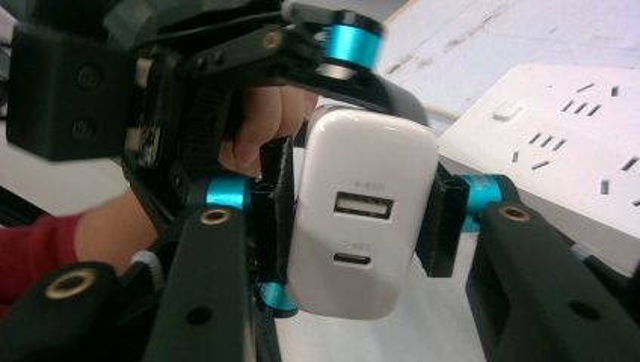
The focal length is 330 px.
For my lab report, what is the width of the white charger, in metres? 0.034
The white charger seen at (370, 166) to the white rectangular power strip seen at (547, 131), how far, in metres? 0.126
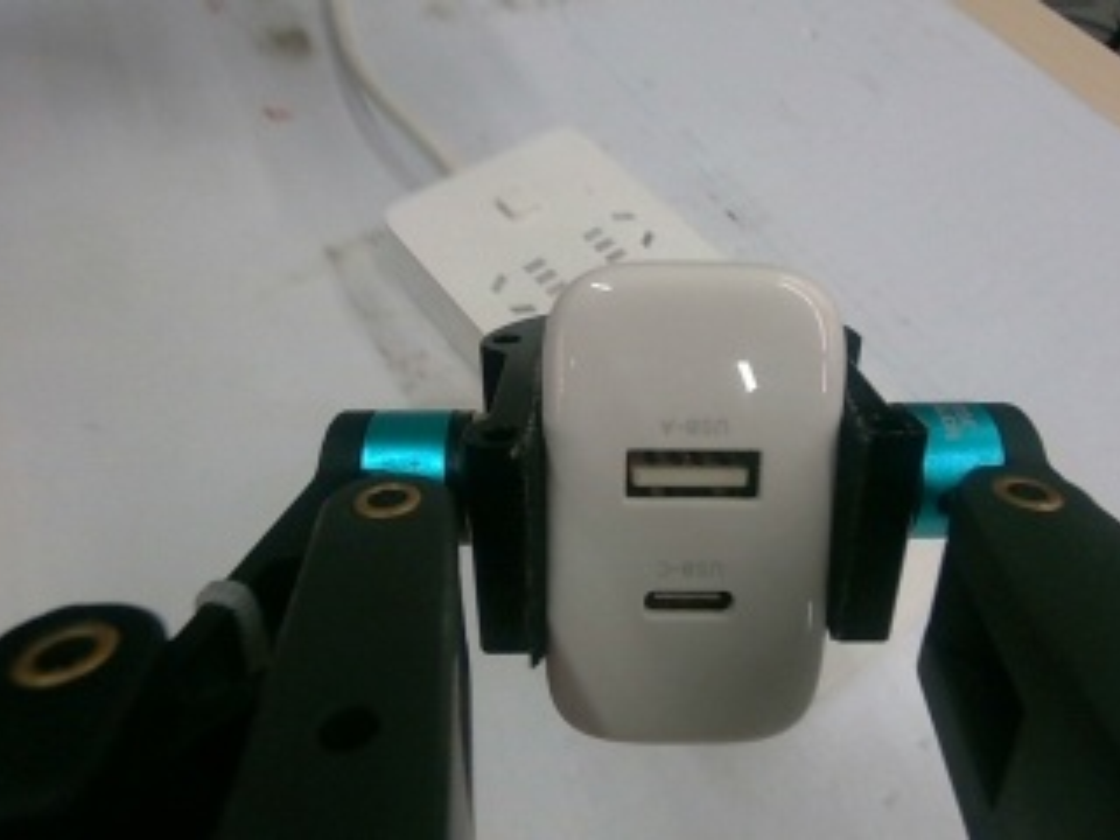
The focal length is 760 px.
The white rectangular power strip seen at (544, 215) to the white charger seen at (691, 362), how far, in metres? 0.190
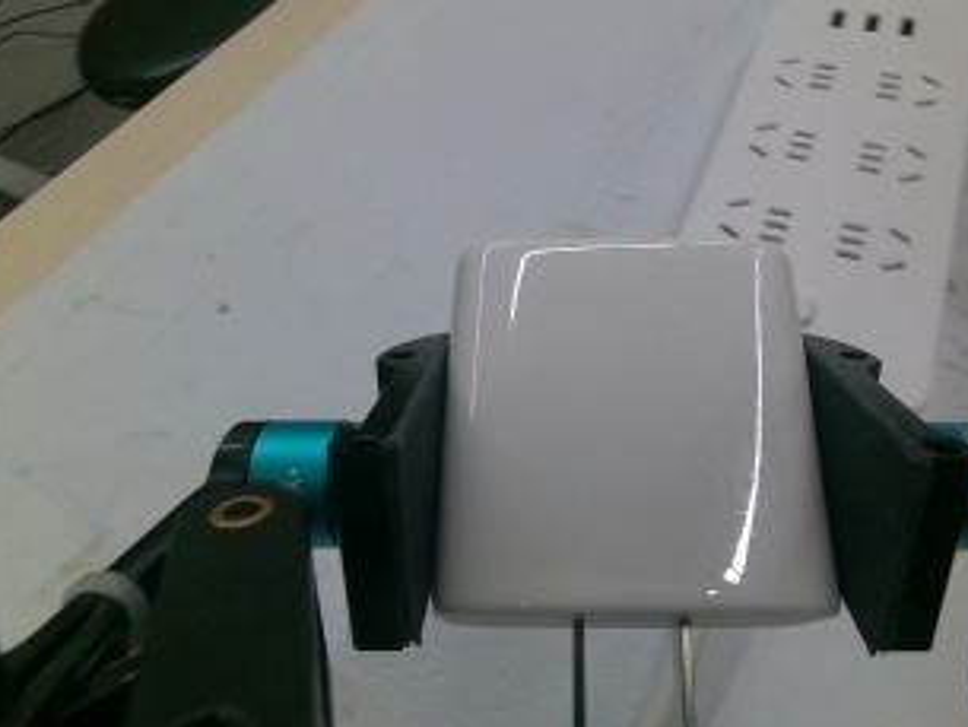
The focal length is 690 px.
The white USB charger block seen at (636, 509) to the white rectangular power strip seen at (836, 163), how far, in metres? 0.216
